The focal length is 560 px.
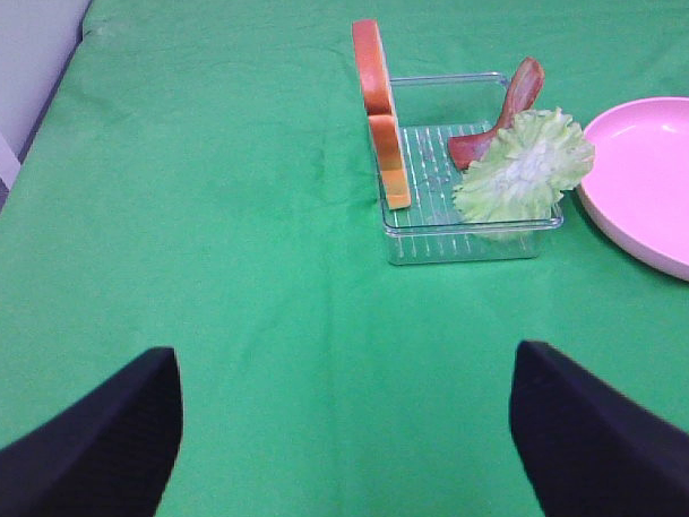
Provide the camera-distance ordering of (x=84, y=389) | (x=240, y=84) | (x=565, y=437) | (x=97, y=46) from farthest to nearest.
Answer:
(x=97, y=46) > (x=240, y=84) > (x=84, y=389) > (x=565, y=437)

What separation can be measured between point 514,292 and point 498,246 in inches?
1.46

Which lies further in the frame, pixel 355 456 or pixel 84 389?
pixel 84 389

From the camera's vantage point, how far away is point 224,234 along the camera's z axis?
18.50 inches

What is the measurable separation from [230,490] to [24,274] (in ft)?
0.810

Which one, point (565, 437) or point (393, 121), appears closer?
point (565, 437)

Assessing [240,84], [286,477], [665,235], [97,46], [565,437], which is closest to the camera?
[565,437]

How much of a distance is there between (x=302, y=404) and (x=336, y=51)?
429 millimetres

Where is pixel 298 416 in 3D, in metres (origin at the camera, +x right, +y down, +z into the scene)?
(-0.030, 0.104, 0.371)

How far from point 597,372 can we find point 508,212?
0.135m

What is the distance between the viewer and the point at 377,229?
46.9cm

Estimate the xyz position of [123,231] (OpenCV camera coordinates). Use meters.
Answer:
(-0.187, -0.023, 0.474)

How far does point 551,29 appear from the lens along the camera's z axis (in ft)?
2.164

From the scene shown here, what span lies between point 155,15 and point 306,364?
53.1 centimetres

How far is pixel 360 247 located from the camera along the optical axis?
458 mm

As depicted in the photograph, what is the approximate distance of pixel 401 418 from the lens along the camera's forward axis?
1.211 ft

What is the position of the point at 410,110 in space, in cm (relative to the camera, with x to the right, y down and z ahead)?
(6.4, -14.5, 54.2)

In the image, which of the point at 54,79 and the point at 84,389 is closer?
the point at 84,389

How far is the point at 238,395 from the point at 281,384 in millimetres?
29

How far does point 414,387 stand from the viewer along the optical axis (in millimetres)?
382

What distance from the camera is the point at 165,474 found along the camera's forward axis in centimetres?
11.3

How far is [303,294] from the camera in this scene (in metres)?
0.430

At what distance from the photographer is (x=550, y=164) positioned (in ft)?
1.417
